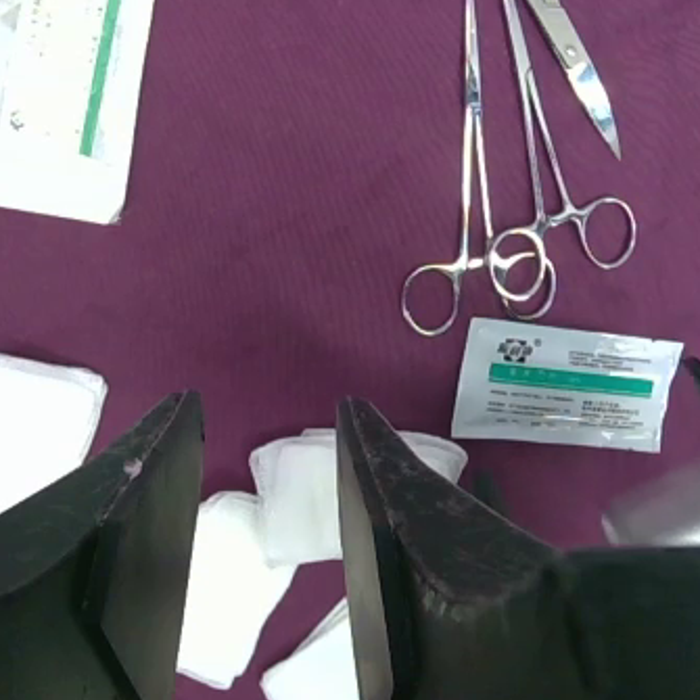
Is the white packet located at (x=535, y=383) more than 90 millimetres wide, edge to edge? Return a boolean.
False
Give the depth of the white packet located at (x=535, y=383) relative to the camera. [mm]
329 millimetres.
